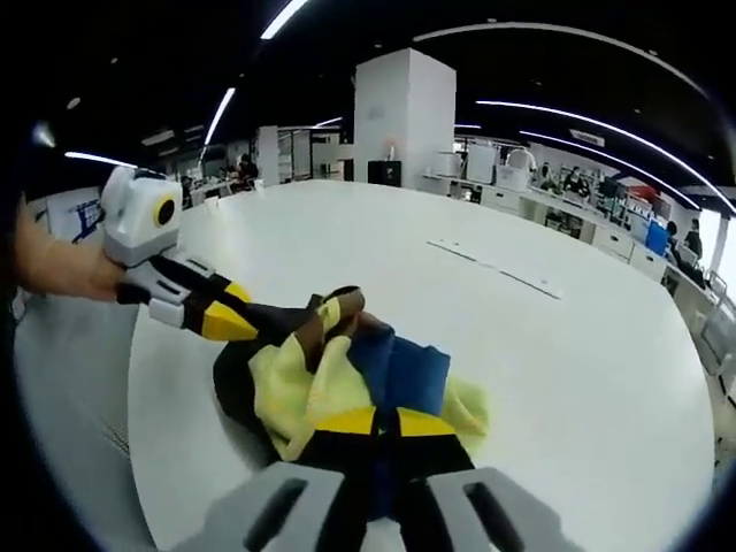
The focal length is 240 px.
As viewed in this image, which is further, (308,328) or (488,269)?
(488,269)

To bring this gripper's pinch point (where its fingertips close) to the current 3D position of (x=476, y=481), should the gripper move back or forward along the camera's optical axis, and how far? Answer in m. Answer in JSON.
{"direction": "back", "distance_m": 0.077}

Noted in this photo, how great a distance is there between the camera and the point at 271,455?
0.439ft

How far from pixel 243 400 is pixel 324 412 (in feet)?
0.245

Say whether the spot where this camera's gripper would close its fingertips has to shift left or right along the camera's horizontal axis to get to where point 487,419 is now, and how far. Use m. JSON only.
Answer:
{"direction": "right", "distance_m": 0.068}

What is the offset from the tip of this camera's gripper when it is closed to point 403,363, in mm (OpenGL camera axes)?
(2, 16, -4)

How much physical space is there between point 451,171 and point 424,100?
1127 millimetres

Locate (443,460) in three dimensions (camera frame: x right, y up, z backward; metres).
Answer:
(0.021, -0.056, -0.066)

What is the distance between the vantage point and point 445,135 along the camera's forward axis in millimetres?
2712

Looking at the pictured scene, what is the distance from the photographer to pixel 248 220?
0.703 meters

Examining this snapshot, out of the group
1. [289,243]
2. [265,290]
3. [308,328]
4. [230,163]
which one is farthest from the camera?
[230,163]

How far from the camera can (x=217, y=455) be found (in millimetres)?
123

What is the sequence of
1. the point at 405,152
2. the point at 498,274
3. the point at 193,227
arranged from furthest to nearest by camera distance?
the point at 405,152 > the point at 193,227 > the point at 498,274

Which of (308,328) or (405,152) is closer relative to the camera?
(308,328)

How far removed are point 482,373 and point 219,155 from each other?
7.184 m

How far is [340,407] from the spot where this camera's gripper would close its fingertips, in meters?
0.035

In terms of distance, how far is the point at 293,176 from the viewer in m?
5.627

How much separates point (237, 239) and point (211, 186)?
16.997 ft

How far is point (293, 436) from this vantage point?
0.337 feet

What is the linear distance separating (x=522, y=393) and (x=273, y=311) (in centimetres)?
23.7

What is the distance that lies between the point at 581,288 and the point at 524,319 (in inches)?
8.57

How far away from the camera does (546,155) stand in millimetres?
3944

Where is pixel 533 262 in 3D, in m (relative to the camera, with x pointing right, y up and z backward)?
(0.319, 0.066, -0.431)

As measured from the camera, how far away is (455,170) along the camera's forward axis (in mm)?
2339

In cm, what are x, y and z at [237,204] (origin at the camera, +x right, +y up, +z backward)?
(-72.0, 45.6, -101.2)

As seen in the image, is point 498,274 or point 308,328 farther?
point 498,274

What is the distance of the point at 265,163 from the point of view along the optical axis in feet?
16.421
